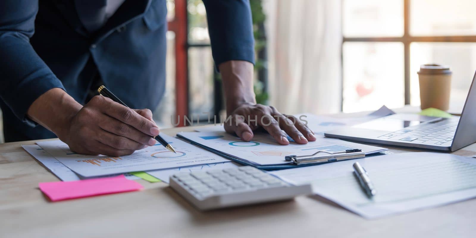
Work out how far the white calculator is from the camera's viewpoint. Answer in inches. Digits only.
30.6

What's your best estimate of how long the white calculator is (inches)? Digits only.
6.4

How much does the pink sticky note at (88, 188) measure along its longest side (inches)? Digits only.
4.9

